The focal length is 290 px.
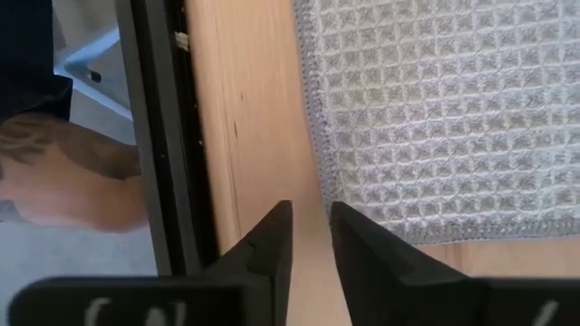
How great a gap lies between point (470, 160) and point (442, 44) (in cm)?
4.5

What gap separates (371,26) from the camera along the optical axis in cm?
11.1

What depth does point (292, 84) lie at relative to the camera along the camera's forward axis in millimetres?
116

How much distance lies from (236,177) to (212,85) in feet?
0.12

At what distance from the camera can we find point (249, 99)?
0.12 meters

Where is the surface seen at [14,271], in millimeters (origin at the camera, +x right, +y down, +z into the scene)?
(-802, 317, 852)

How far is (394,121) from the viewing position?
0.372 ft

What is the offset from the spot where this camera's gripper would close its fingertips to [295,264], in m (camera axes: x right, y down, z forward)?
(-0.008, 0.024, 0.014)

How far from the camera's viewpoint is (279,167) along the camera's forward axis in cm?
12.0

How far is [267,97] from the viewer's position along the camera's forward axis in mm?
117

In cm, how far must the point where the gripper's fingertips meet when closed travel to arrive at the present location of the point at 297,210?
1.4

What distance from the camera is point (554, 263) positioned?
0.373 feet

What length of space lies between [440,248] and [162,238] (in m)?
0.11

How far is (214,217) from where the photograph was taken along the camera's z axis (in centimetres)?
12.5

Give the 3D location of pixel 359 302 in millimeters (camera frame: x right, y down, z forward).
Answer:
(19, 38, 79)

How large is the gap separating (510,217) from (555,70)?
0.06 meters

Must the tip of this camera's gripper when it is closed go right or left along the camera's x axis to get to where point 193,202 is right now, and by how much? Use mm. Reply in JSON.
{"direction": "left", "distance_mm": 50}

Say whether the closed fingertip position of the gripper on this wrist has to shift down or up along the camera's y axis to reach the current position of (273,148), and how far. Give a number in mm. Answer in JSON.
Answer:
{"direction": "up", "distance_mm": 24}

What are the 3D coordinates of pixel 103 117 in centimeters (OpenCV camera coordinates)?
(-47.6, -11.5, 74.9)

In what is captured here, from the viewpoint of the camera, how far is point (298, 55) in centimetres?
11.4

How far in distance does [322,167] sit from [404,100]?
0.04 metres

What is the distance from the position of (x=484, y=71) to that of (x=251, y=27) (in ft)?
0.29
